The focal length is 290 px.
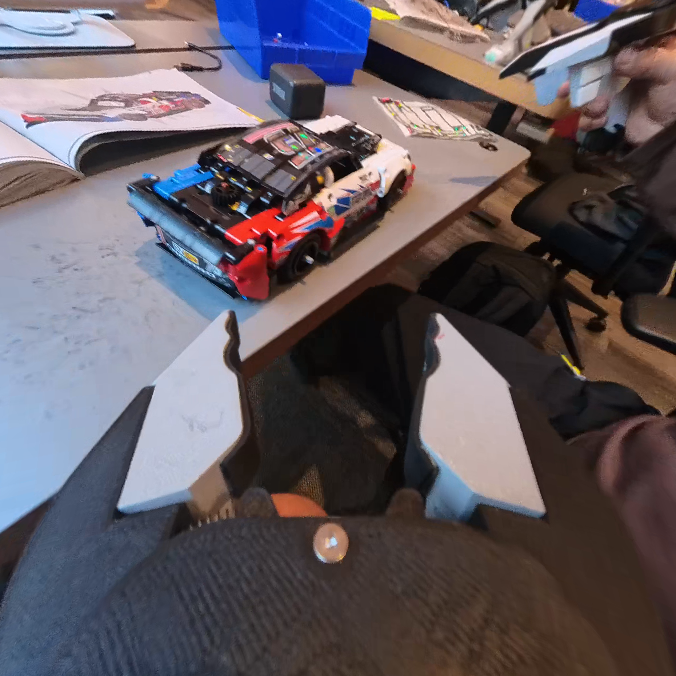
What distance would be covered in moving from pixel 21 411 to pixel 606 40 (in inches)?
21.28

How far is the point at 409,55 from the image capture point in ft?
1.919

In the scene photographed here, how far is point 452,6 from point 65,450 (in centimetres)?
113.2

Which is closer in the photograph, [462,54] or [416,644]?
[416,644]

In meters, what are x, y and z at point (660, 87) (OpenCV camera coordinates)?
(0.319, -0.248, 0.297)

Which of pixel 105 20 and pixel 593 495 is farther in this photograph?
pixel 105 20

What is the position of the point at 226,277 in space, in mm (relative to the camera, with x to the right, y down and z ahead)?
(-82, -44, 212)

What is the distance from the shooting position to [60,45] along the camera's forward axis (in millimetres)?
439

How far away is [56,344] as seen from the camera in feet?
0.608

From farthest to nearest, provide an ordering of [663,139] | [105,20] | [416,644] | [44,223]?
[105,20] > [663,139] > [44,223] > [416,644]

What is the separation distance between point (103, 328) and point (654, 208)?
1.845ft

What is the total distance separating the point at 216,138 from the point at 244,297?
0.281 m

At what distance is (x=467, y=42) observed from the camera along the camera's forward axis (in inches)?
24.03

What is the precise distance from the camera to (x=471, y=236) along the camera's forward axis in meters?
1.583

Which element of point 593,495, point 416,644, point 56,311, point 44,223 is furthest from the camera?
point 44,223

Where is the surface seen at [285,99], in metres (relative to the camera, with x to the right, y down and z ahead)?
(-0.079, -0.350, 0.428)

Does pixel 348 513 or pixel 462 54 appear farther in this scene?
pixel 348 513

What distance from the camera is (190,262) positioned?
22.1 centimetres

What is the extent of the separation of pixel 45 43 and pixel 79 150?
1.234ft

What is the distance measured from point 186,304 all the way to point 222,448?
0.183 metres

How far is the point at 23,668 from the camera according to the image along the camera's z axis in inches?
1.56

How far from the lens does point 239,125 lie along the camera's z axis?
38.4 cm

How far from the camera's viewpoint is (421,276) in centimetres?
132.7
